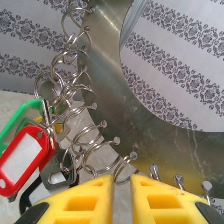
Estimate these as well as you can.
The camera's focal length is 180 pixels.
Q1. Which side of the fingers is the red tag near 19,161 on, and how far over?
A1. 6.0 cm to the left.

Q2. If the hand keeps moving straight where it points, how far until the fingertips are level with the red tag near 19,161?
A2. About 1.5 cm.

Q3. Along the gripper frame's vertical axis, how far is the red tag near 19,161 from where the gripper points?
A3. 0.2 cm up.

